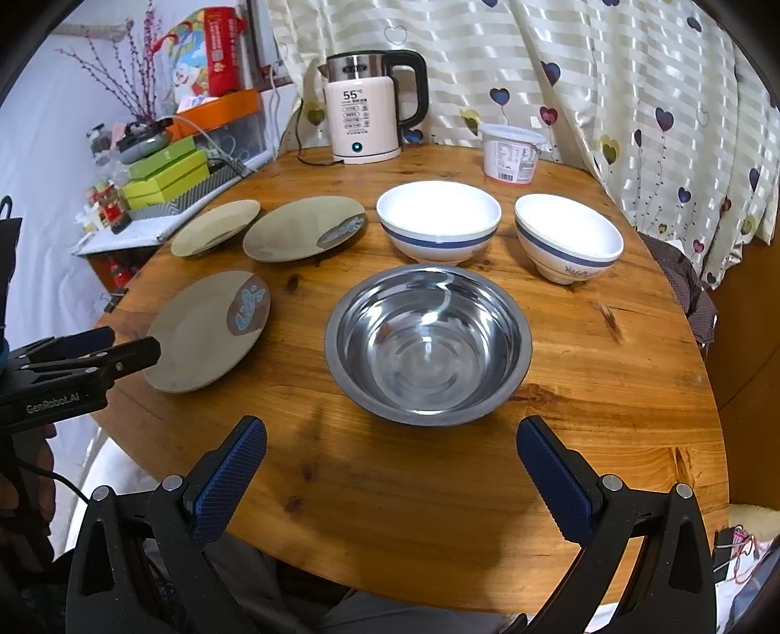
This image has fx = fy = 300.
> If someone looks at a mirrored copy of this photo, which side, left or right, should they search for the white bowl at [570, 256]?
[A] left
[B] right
A
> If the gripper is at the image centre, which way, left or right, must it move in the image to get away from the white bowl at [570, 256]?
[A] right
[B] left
B
